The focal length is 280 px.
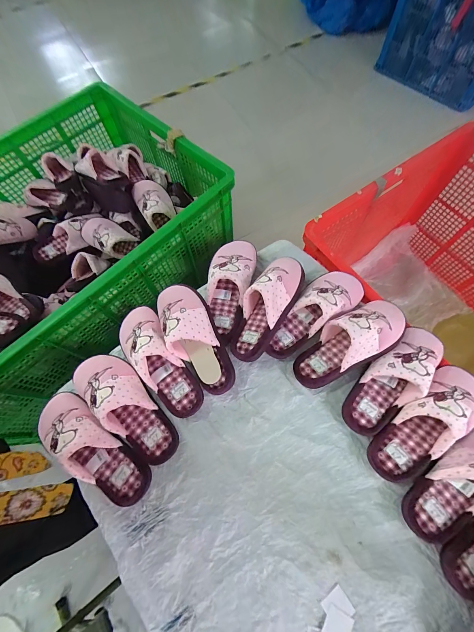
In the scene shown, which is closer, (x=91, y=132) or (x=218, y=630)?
(x=218, y=630)

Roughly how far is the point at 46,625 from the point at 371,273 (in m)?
1.65

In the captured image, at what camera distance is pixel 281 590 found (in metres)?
0.44

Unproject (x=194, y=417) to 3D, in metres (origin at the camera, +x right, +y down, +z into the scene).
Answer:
(-0.082, 0.196, 0.534)

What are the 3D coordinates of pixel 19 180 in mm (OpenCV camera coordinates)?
(-699, -434, 887)

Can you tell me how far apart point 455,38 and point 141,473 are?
2382 millimetres

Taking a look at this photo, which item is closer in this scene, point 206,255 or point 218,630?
point 218,630

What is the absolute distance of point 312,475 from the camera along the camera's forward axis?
49.6cm

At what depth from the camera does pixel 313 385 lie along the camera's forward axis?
0.52m

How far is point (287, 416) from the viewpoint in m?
0.53

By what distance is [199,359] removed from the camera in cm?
53.8

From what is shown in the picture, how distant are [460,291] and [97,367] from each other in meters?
1.33

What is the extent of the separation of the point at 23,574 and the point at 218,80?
92.50 inches

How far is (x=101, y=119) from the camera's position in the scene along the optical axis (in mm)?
952

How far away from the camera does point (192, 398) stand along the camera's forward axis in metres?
0.52

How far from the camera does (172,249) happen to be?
0.79m

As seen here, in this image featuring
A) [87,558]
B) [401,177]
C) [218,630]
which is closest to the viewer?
[218,630]

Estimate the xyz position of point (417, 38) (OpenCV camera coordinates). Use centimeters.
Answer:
(103.7, -159.0, 158.2)

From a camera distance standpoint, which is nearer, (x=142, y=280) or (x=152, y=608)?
(x=152, y=608)

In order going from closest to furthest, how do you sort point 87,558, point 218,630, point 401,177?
point 218,630
point 401,177
point 87,558

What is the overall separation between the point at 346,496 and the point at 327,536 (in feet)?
0.23

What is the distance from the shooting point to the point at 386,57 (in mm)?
1735

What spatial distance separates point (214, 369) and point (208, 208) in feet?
1.51
